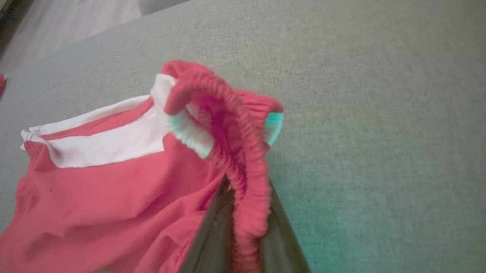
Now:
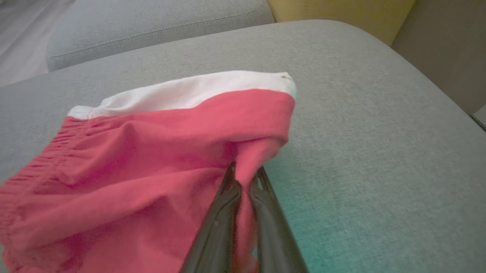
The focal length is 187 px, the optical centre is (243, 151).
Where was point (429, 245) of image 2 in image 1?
out of view
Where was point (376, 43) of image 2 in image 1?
out of view
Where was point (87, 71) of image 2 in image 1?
[195, 16]
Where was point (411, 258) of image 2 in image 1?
out of view
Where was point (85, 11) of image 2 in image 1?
out of view
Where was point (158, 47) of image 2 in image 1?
out of view
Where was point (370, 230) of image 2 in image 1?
out of view
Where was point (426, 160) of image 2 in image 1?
out of view
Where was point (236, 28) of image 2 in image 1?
out of view
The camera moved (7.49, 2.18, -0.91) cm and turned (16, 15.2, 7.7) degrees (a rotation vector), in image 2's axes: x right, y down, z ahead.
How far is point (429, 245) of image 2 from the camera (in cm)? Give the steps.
Match in image 1: out of view, so can't triangulate
Depth by eye ~ 12.0 cm
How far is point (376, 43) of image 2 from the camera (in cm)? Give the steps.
Match in image 1: out of view, so can't triangulate
Depth by eye ~ 27.6 cm
